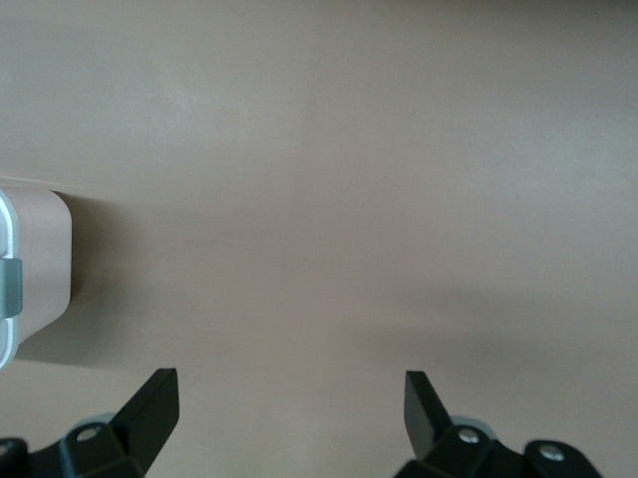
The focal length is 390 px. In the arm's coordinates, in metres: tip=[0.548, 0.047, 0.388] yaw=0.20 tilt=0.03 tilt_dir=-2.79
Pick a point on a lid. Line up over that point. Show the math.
Lid: at (10, 261)
Where the gripper would land: (318, 249)
Error right in the picture ≈ -0.324 m
Error up in the picture ≈ 0.012 m, after correcting for the viewing angle (in raw pixels, the point is below the landing spot)
Picture right, in the arm's axes = (cos(yaw), sin(yaw)) = (cos(0.20), sin(0.20)) = (0.980, 0.199)
Picture up, in the arm's axes = (-sin(yaw), cos(yaw)) = (-0.199, 0.980)
Move = error right × picture right + error up × picture up = -0.324 × (0.980, 0.199) + 0.012 × (-0.199, 0.980) = (-0.320, -0.053) m
New position = tip + move = (0.548, 0.047) + (-0.320, -0.053) = (0.228, -0.006) m
Distance to move = √((-0.320)² + (-0.053)²) = 0.324 m
Already lined up (within 0.02 m)? 0.324 ≥ 0.02, so no
